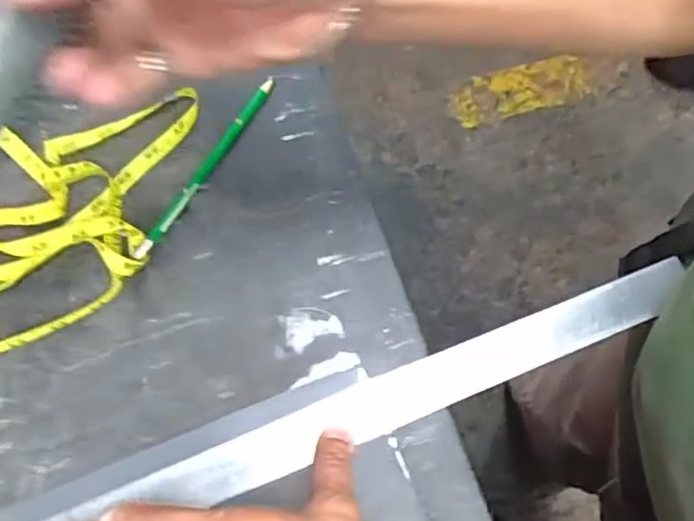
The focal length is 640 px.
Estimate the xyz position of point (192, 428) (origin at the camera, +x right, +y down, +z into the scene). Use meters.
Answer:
(-0.091, 0.099, 0.381)

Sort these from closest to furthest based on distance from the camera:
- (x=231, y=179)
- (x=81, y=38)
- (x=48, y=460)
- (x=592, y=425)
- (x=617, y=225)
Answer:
(x=81, y=38) < (x=48, y=460) < (x=231, y=179) < (x=592, y=425) < (x=617, y=225)

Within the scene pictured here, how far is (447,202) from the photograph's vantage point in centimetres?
145.7

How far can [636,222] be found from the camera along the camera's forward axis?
4.586 ft

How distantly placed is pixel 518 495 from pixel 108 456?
0.725 meters

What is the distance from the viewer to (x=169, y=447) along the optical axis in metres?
0.376

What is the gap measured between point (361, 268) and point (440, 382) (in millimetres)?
89

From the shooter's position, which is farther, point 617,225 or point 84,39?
point 617,225

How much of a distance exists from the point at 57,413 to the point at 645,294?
1.217 feet

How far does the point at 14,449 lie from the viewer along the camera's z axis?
0.376 meters

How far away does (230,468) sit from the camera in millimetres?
372

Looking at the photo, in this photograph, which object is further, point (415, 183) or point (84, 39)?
point (415, 183)

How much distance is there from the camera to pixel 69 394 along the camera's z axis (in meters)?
0.389

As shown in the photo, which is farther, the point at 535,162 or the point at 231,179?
the point at 535,162

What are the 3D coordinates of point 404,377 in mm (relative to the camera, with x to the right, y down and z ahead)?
(35, 71, 391)

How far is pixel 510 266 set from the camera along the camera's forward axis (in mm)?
1369

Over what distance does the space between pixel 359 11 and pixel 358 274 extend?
7.42 inches

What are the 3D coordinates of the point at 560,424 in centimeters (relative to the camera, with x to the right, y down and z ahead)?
(21.0, 16.1, 63.4)

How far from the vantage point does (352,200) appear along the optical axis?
1.451 ft

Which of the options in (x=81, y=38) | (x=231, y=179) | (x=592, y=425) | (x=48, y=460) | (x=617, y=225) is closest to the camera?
(x=81, y=38)

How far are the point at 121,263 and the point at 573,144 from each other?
1259 mm

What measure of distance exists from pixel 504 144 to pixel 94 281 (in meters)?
1.225

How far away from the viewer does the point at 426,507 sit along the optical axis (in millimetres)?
365
